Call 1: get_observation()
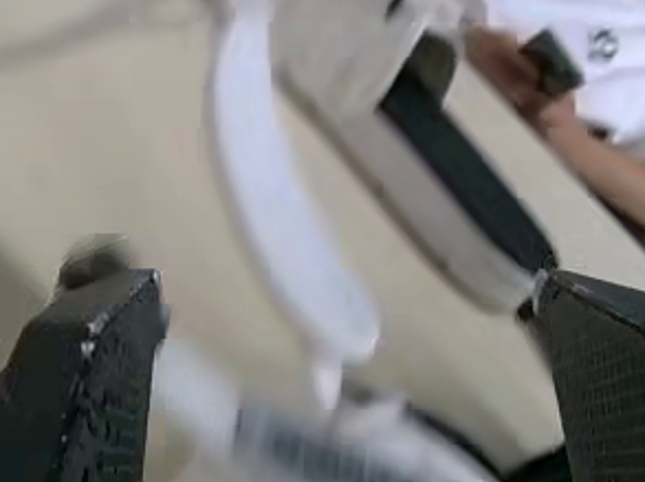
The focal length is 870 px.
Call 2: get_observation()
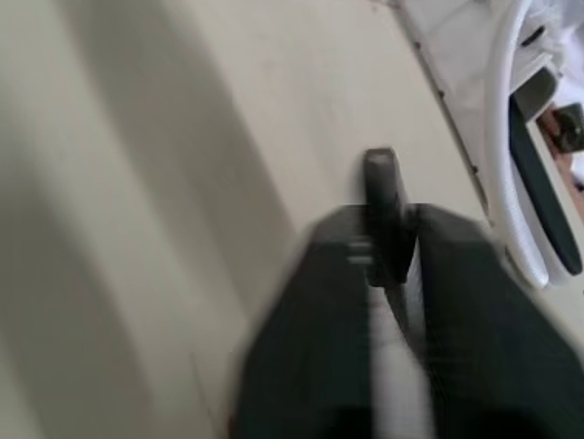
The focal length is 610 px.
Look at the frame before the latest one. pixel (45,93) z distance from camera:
27 centimetres
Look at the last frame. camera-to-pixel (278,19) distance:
23 centimetres
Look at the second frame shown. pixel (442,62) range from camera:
36 centimetres
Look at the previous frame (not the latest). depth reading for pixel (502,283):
39 centimetres
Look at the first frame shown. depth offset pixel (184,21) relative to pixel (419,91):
-7 centimetres
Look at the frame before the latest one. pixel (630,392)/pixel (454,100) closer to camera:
Pixel (630,392)
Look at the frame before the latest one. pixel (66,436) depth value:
7 centimetres
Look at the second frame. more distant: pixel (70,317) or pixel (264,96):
Pixel (264,96)
